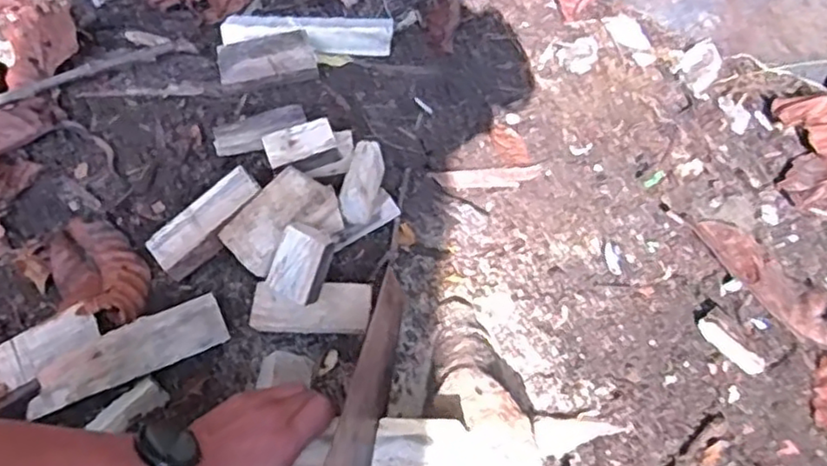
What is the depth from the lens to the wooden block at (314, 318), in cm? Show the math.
Edges: (251, 308), (371, 309)
True span across the view: about 10.8 cm
Span in pixels = sqrt((371 - 251)^2 + (309 - 308)^2) = 120 px
Focal length: about 680 px
Depth = focal length * true span / span in pixels = 680 * 10.8 / 120 = 61.2 cm
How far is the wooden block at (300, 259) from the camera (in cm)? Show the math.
Edges: (313, 228), (288, 299)
True span across the view: about 6.7 cm
Span in pixels = sqrt((313 - 288)^2 + (299 - 228)^2) = 75 px
Depth = focal length * true span / span in pixels = 680 * 6.7 / 75 = 60.7 cm
